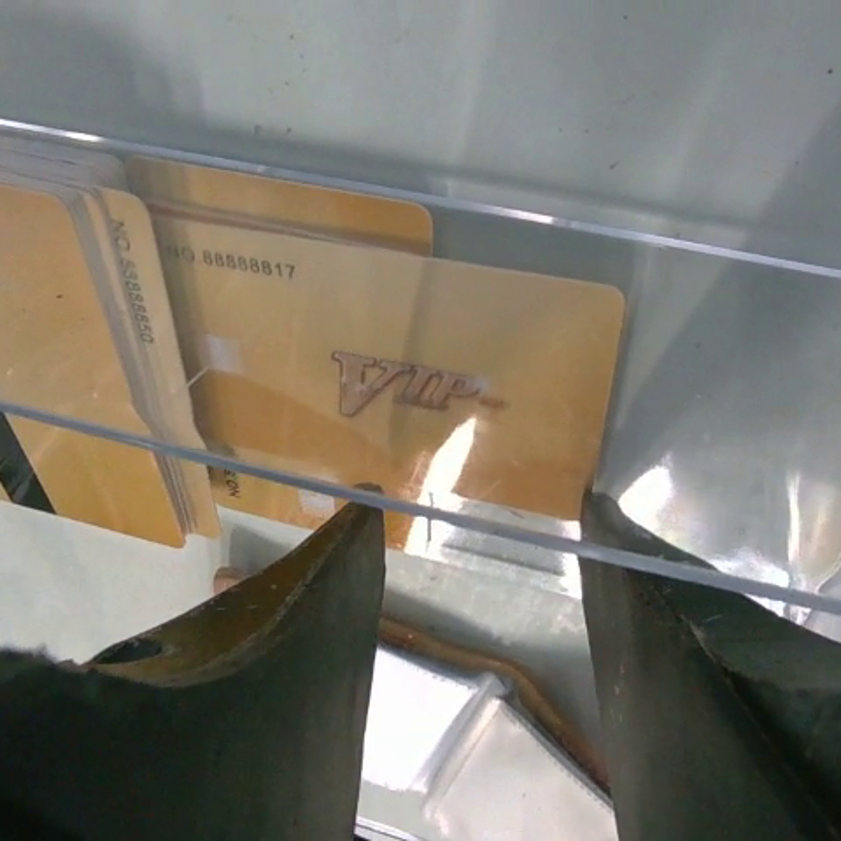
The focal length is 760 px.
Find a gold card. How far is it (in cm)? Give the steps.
Pixel: (396, 368)
Opposite edges: (184, 339), (605, 408)
Size in pixels = sqrt((605 - 184)^2 + (408 - 339)^2) = 427 px
Physical size: about 8.0 cm
Depth = focal length * physical size / size in pixels = 760 * 8.0 / 427 = 14.2 cm
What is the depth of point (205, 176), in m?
0.125
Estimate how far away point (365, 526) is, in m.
0.126
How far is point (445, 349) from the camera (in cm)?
13.4
